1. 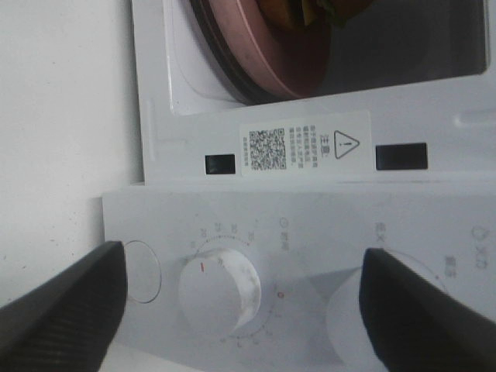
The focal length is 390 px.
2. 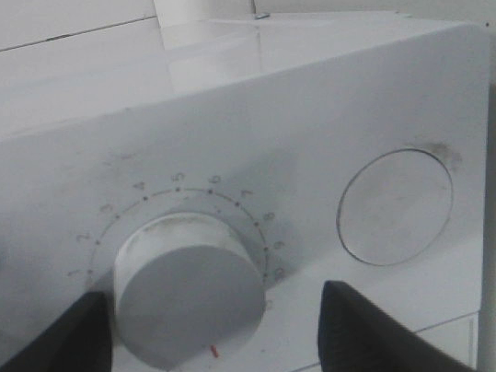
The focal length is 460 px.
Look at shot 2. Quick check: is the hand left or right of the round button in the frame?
left
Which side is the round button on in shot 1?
left
